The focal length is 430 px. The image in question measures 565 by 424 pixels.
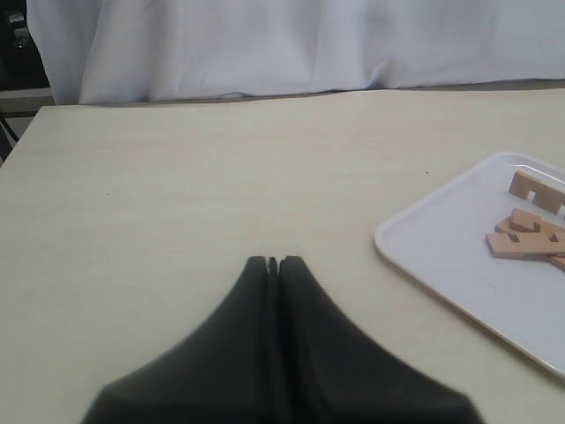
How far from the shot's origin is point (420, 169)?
19.23 inches

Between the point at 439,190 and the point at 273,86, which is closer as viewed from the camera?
the point at 439,190

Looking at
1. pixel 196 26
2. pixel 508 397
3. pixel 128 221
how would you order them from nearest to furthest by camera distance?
pixel 508 397 < pixel 128 221 < pixel 196 26

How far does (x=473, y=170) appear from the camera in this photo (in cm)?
47.6

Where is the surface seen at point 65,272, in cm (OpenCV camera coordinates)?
(-18.3, 6.8, 37.3)

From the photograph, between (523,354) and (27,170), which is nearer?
(523,354)

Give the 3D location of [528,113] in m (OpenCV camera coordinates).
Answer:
(0.339, -0.108, 0.601)

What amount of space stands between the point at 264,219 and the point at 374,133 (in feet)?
0.72

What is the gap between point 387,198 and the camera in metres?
0.45

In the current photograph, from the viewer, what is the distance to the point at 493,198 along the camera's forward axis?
43.9cm

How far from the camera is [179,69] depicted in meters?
0.62

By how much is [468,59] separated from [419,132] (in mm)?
173

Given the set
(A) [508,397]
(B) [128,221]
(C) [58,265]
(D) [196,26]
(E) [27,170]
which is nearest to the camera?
(A) [508,397]

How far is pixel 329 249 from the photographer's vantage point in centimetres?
38.4

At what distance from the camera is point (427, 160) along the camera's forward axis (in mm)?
502

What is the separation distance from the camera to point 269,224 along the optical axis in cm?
41.6

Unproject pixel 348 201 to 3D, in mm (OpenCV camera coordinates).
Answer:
(69, 10, 442)

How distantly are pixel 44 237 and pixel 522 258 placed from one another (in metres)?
0.43

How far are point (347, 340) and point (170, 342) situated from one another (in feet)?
0.89

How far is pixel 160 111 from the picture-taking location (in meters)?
0.63

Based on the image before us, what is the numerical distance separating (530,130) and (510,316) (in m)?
0.34

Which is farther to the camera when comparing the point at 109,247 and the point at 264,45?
the point at 264,45

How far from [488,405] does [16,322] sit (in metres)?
0.33
